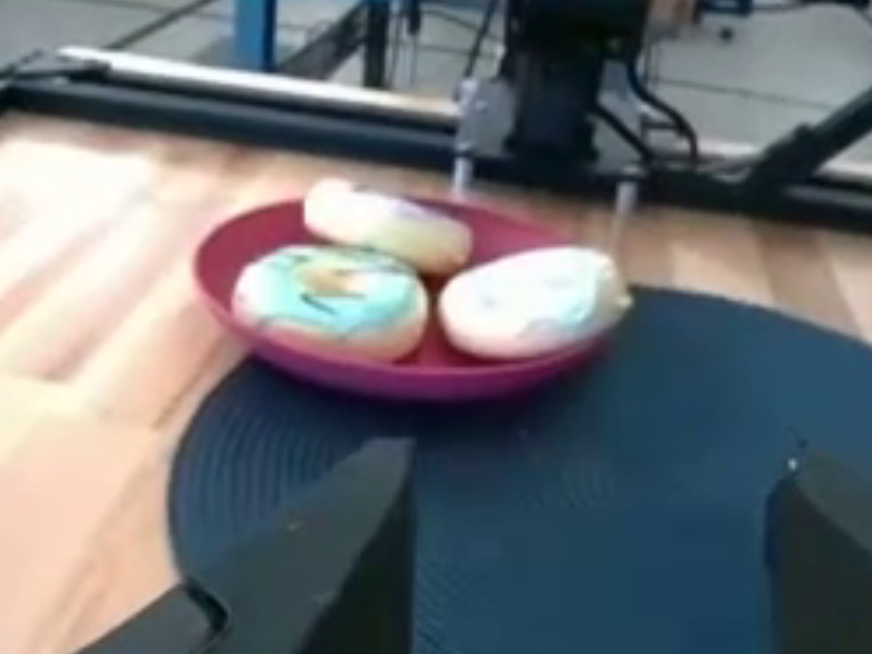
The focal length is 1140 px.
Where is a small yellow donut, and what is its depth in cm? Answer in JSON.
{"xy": [544, 299], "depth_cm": 49.9}
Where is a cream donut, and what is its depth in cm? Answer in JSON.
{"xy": [334, 299], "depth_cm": 49.4}
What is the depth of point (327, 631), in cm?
7.2
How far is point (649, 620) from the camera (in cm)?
37.4
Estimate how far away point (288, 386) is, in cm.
48.9
